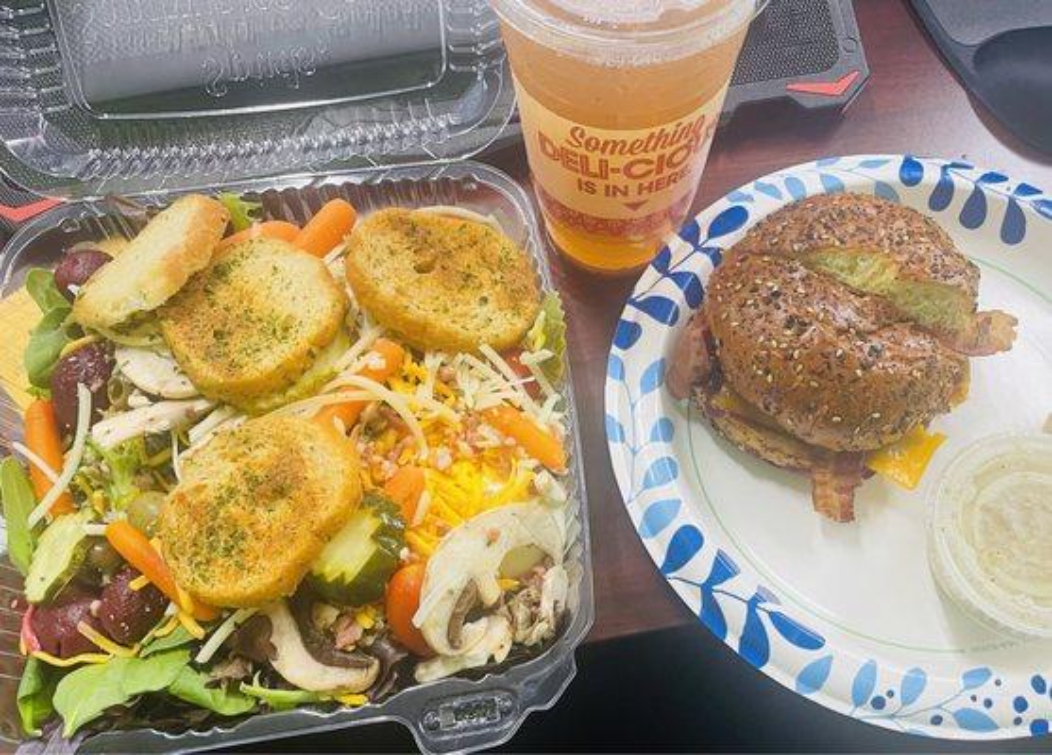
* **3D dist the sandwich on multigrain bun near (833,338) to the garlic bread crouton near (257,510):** 20.3 cm.
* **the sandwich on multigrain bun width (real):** 10.7 cm.
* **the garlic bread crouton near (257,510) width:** 7.1 cm.
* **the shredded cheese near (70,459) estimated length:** 5.0 cm.
